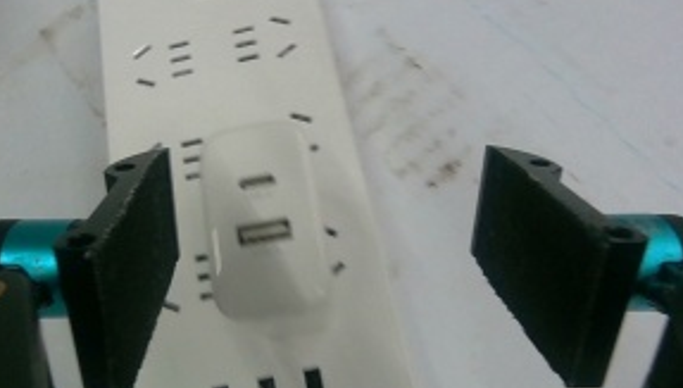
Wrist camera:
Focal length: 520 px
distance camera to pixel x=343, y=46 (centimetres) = 22.7
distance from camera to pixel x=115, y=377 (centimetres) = 7.7
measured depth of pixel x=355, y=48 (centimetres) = 22.7
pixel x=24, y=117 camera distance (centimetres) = 21.8
